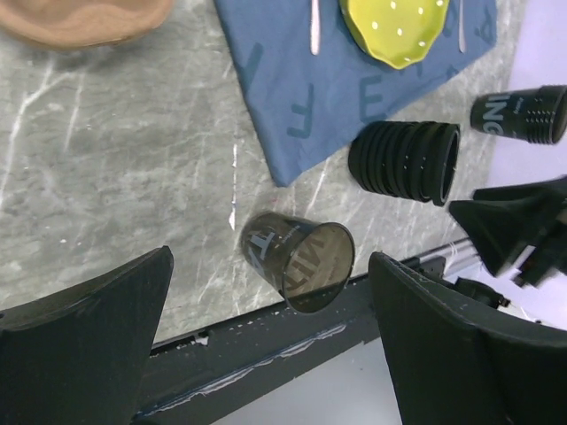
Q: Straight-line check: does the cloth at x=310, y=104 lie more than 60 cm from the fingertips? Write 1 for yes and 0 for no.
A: 0
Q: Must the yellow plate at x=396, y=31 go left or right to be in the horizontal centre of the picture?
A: left
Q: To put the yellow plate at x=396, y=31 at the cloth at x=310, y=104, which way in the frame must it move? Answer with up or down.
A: down
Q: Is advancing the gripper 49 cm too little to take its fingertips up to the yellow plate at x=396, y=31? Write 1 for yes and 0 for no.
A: 0
